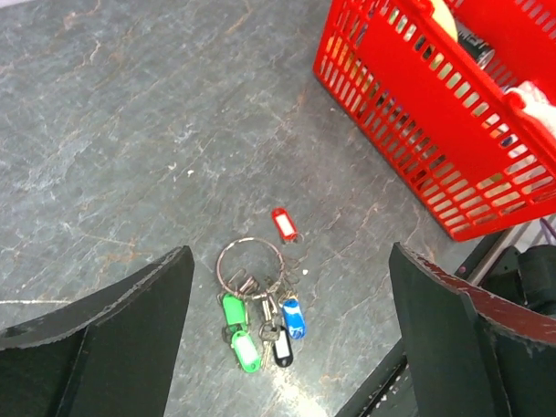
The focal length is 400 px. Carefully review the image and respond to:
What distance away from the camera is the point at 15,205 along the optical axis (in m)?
0.458

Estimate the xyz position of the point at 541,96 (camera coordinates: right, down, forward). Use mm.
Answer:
(434, -185, 622)

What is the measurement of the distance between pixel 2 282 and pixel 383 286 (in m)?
0.454

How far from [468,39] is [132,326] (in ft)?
2.386

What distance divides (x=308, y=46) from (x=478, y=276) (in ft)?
1.591

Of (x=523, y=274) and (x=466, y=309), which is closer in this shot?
(x=466, y=309)

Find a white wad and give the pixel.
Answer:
(547, 113)

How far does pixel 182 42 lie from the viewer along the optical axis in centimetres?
62.4

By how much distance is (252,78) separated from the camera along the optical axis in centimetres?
63.5

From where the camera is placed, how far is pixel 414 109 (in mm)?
528

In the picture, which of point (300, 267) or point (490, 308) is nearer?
point (490, 308)

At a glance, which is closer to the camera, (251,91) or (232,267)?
(232,267)

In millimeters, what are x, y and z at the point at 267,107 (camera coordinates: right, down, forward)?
(-15, -159, 618)

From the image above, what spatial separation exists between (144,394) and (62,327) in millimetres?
35

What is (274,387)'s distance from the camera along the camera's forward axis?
453 millimetres

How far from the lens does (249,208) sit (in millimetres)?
537

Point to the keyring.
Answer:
(250,264)

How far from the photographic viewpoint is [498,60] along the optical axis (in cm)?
66.8

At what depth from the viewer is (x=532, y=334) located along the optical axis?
6.7cm
